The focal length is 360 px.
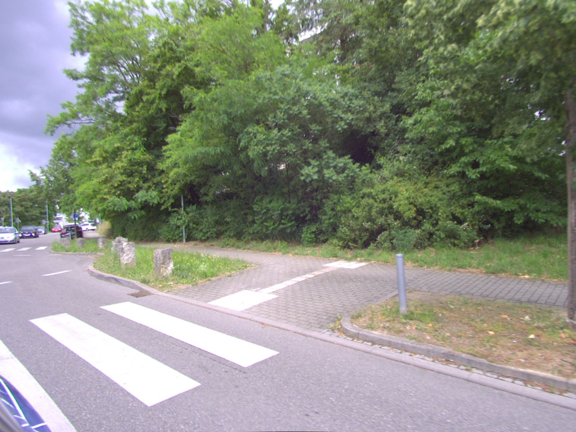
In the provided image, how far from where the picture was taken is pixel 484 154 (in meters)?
8.42

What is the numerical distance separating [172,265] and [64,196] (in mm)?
26656

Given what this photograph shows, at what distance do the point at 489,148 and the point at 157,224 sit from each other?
703 inches

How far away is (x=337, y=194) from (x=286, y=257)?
2.65 metres

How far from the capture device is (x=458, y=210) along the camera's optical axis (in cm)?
899

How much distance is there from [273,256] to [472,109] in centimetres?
727

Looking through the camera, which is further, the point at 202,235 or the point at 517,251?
the point at 202,235

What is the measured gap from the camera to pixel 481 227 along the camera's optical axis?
9.31 metres

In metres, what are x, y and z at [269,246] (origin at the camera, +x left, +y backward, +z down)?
(0.64, -12.48, 1.03)

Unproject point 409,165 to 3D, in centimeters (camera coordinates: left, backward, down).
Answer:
(-337, -988, -135)

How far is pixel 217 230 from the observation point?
17.5 meters

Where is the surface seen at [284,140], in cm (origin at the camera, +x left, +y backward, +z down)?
(12, -1124, -231)

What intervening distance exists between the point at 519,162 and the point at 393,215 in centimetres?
311

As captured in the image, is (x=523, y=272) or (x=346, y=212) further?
(x=346, y=212)

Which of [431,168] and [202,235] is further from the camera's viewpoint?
[202,235]

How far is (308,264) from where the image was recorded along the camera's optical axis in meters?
8.64

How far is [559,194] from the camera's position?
933 cm

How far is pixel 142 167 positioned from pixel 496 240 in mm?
17276

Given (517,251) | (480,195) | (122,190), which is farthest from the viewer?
(122,190)

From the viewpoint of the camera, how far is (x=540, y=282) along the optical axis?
5.65 m

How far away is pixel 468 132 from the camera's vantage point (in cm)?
964

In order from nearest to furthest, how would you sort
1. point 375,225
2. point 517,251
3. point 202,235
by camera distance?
point 517,251, point 375,225, point 202,235

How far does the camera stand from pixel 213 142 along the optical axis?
1485 cm
